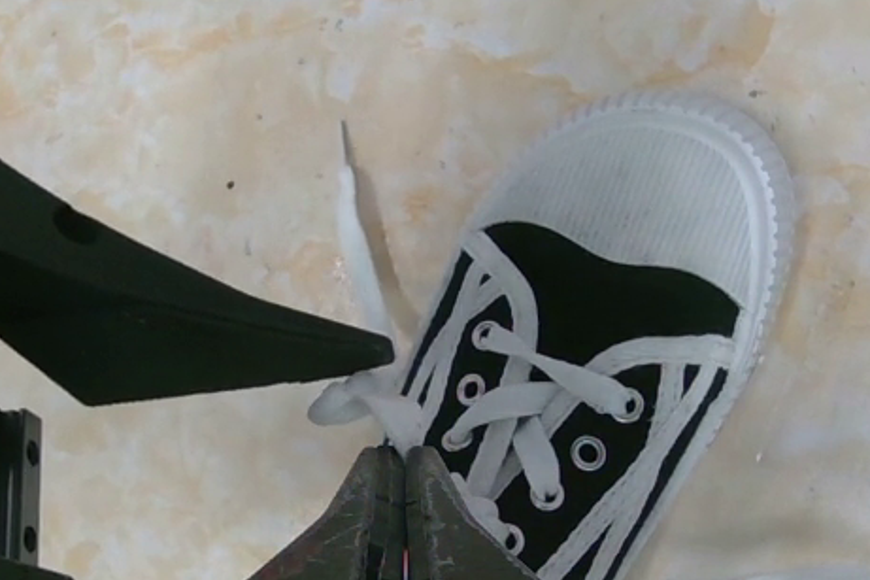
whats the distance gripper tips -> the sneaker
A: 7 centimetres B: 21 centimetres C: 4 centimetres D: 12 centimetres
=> A
